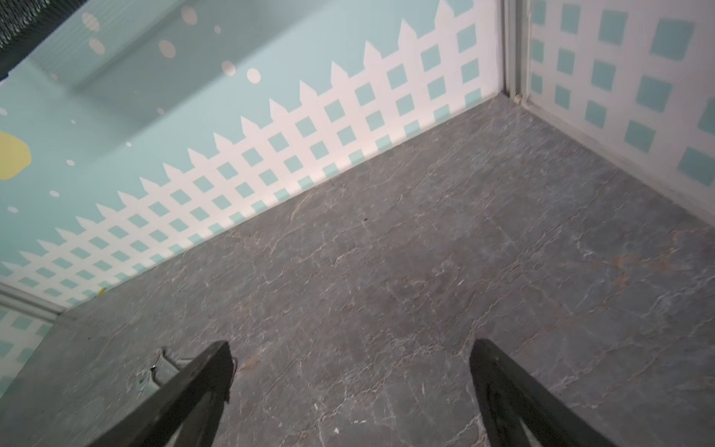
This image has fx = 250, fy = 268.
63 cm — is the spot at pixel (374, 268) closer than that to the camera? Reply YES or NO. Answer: YES.
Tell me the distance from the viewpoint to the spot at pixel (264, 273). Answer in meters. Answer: 0.400 m.
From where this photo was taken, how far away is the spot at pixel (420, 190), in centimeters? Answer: 37.0 cm.
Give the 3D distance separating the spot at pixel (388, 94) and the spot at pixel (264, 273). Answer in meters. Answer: 0.356 m.
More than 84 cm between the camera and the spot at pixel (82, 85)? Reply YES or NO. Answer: NO.
